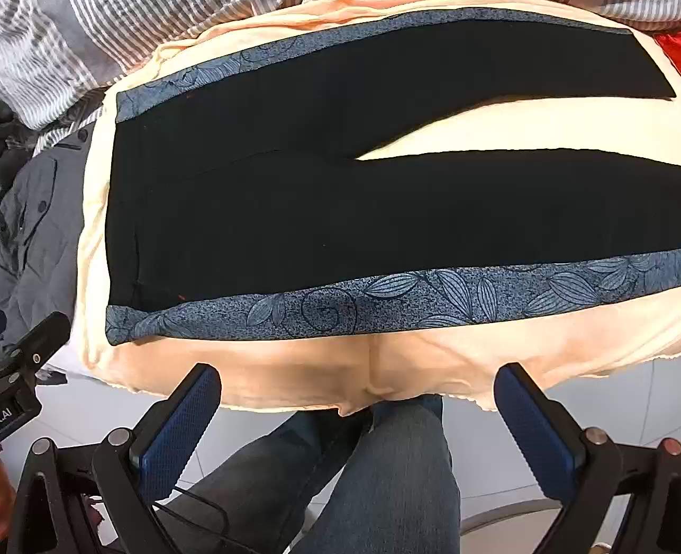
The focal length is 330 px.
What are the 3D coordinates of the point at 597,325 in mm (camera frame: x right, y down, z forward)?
(251, 49, 244)

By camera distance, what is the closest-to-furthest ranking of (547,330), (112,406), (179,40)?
(547,330), (179,40), (112,406)

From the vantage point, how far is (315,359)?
317 millimetres

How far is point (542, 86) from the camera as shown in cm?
26.2

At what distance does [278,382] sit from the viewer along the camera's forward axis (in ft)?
1.08

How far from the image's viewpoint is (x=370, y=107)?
0.988 feet

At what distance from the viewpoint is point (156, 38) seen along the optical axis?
327 mm

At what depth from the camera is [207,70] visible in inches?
13.11

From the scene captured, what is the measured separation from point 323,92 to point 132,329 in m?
0.33

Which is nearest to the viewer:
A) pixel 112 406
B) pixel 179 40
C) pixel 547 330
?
pixel 547 330

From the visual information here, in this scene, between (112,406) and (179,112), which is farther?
(112,406)

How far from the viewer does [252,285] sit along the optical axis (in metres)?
0.29

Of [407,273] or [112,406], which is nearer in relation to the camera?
[407,273]

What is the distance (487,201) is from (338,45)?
0.26 m

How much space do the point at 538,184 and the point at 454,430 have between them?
0.70 meters

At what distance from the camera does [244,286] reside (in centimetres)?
28.7

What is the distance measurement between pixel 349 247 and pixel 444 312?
0.322 ft

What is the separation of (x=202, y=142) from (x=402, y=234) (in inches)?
9.61

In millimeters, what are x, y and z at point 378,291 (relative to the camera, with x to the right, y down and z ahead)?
(32, 12, 272)

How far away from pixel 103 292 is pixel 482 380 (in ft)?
1.53

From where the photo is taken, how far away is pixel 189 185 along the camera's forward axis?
0.32 m

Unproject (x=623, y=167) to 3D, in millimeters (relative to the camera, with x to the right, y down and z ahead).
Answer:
(301, -118, 234)
